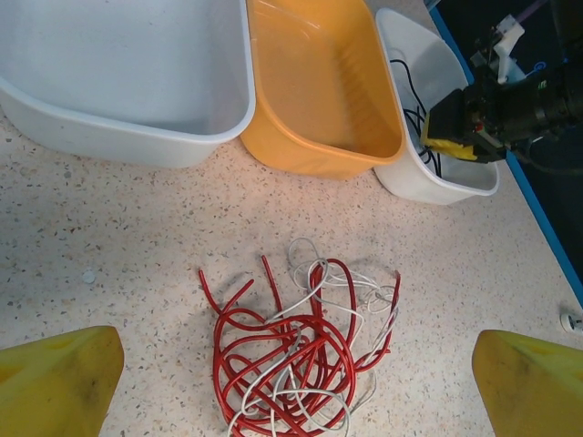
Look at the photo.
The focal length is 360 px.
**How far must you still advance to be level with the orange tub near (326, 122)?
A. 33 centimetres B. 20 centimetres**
A. 33 centimetres

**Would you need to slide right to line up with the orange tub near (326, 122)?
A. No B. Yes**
B. Yes

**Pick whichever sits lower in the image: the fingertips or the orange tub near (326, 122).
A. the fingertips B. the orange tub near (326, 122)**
A. the fingertips

